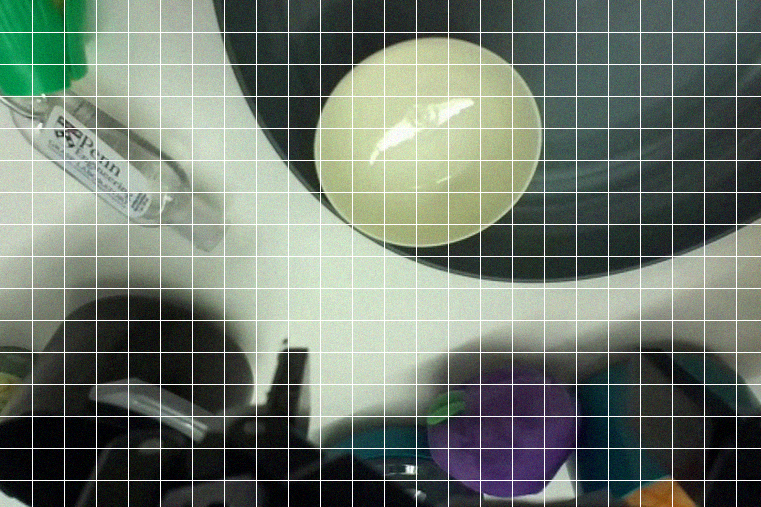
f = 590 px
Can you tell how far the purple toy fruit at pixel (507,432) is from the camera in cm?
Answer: 32.8 cm
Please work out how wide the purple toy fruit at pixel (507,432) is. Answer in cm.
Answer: 7.2 cm
